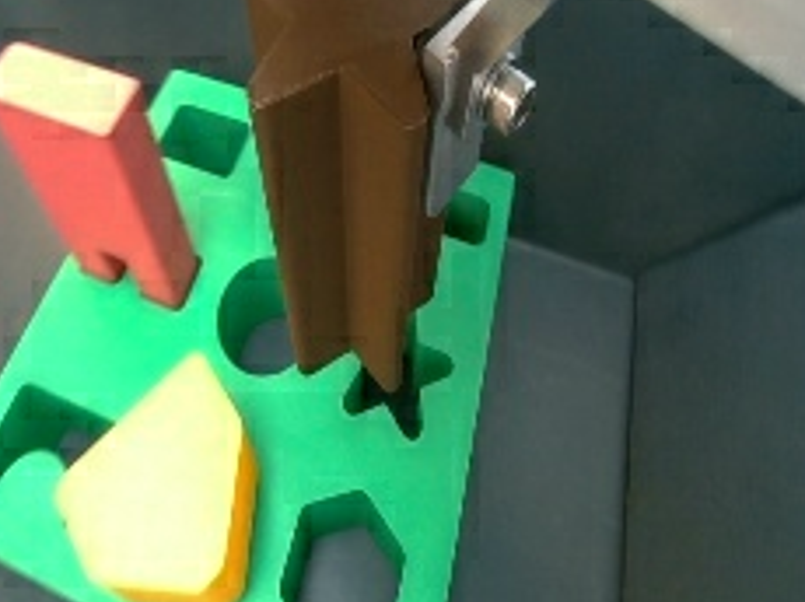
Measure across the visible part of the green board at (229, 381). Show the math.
True size ≈ 22.9 cm
Endpoints: (32, 319), (465, 456)
Size in the image = √((465 - 32)² + (456 - 319)²) = 454 px
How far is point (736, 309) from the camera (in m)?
0.285
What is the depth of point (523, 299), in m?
0.345
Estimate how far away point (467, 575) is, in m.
0.276
